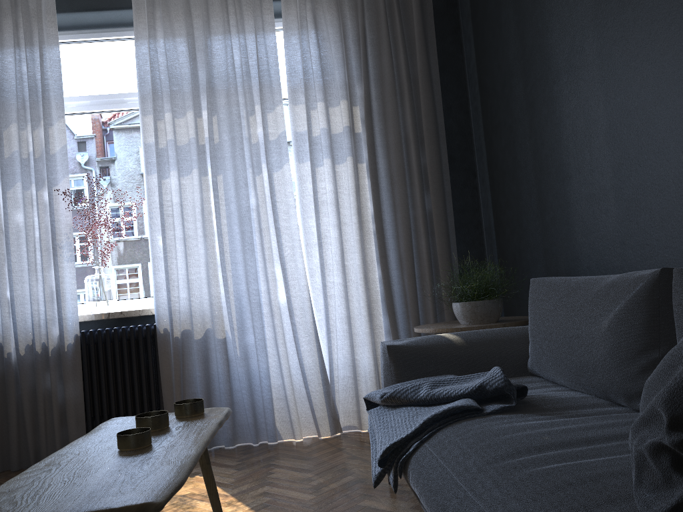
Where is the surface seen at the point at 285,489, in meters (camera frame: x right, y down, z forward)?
(-0.24, 0.96, 2.53)

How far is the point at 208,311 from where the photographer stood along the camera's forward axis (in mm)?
3469

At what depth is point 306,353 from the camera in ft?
11.2

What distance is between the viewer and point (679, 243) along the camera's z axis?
1895 mm

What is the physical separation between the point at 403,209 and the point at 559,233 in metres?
1.05

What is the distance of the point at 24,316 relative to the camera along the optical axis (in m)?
3.38

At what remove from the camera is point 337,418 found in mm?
3444

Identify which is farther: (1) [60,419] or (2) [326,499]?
(1) [60,419]

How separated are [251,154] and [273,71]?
54 cm

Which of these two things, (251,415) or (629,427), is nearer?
(629,427)

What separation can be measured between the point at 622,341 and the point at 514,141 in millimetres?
1795

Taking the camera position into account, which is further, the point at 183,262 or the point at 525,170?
the point at 183,262

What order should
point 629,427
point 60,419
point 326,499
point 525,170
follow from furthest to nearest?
point 60,419
point 525,170
point 326,499
point 629,427

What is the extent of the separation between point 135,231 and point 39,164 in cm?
70

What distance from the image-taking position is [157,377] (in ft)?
11.6

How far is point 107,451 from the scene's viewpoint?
1.14 metres

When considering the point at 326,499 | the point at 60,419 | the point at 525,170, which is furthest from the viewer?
the point at 60,419

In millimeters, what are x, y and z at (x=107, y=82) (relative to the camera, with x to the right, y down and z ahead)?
(-1538, -1206, 3892)

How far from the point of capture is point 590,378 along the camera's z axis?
174 cm

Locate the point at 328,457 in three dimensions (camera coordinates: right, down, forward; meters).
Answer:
(-0.07, 0.96, 2.97)

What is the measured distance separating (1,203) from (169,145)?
3.30 feet

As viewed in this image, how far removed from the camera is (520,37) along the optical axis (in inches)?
117

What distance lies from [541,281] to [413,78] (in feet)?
6.23
